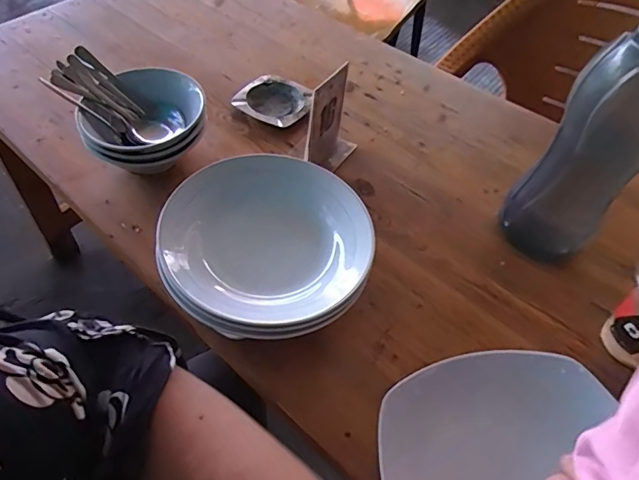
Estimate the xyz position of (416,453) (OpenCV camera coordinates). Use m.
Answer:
(0.080, 0.180, 0.427)

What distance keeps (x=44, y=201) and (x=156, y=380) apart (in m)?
1.01

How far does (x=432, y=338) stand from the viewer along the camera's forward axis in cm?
51.8

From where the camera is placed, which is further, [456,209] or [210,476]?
[456,209]

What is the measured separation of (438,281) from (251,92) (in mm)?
395

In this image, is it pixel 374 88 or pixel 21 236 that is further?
pixel 21 236

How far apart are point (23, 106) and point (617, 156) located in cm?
74.0

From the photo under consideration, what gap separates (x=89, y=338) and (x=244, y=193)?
11.19 inches

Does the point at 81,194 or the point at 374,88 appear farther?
the point at 374,88

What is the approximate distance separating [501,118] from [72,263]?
1.05m

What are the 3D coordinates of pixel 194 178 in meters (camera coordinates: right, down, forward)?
(-0.145, -0.072, 0.535)

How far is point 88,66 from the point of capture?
567 millimetres

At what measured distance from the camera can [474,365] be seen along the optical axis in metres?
0.48

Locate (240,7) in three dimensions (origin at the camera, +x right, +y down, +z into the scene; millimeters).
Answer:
(-147, -430, 852)

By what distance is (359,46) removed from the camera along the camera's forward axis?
2.740 feet

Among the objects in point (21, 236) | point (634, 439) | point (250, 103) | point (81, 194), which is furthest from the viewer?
point (21, 236)

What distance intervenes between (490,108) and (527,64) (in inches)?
16.52

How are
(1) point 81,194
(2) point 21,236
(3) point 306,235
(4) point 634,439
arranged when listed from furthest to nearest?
(2) point 21,236
(1) point 81,194
(3) point 306,235
(4) point 634,439

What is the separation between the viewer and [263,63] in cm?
79.1

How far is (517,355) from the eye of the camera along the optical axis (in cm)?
48.7

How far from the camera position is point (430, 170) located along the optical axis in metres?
0.67

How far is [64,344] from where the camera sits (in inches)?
10.70

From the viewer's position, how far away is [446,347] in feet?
1.69
